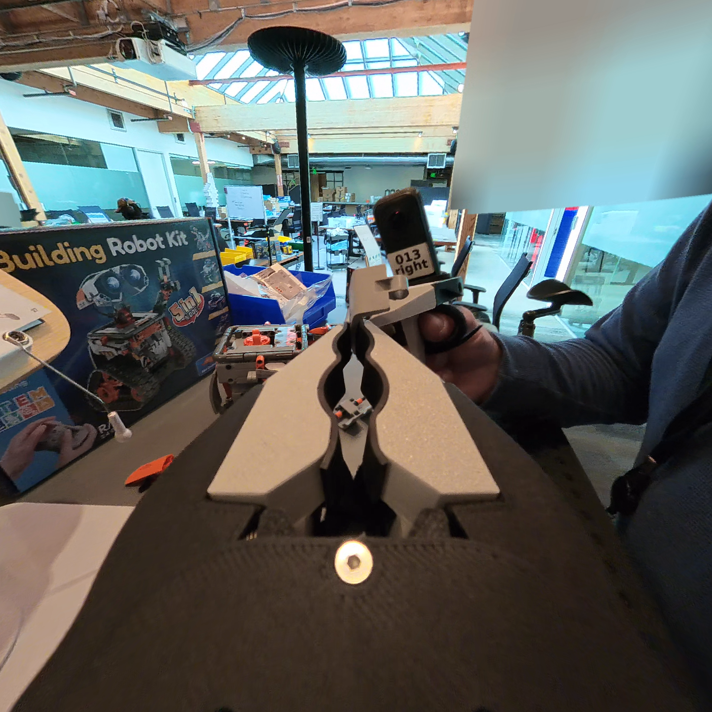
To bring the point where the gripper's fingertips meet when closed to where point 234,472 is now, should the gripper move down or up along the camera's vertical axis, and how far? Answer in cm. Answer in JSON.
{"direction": "down", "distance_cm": 4.2}

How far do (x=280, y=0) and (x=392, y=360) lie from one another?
4.848 metres

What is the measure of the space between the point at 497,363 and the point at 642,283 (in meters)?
0.186

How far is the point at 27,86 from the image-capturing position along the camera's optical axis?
444.4 centimetres

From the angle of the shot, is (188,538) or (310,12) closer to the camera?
(188,538)

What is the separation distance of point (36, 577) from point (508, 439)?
34.3cm

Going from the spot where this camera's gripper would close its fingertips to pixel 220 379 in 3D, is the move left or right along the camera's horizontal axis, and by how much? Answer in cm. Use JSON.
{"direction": "left", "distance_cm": 13.8}

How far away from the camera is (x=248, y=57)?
4511 mm

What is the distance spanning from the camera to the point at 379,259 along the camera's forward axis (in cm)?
237.3

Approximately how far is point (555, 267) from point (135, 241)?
4696 millimetres

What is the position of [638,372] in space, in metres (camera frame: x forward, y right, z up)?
(0.320, 0.302, -0.017)

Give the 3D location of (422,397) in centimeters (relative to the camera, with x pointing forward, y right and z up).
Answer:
(8.9, 2.0, -1.2)

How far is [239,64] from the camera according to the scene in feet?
15.093

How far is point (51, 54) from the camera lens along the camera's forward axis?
11.764 feet

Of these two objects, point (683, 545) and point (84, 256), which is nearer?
point (683, 545)

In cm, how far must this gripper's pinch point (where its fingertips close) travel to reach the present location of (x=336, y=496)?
19.6

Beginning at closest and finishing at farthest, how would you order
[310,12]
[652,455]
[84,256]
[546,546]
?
[546,546] < [652,455] < [84,256] < [310,12]

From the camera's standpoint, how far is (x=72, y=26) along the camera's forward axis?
11.122 ft

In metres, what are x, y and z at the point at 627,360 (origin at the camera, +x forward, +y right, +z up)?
(0.326, 0.296, -0.005)

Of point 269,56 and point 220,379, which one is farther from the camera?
point 269,56

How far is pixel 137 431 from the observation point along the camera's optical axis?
0.364 meters

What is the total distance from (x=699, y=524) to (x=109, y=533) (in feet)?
1.423

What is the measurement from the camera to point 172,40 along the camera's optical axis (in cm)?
323.8

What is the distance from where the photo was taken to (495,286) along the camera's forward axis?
386.5 cm

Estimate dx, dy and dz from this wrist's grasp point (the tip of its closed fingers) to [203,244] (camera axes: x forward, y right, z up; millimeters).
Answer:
(283, -223, 147)

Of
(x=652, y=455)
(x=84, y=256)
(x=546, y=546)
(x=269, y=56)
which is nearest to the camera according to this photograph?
(x=546, y=546)

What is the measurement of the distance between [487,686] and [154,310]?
447 mm
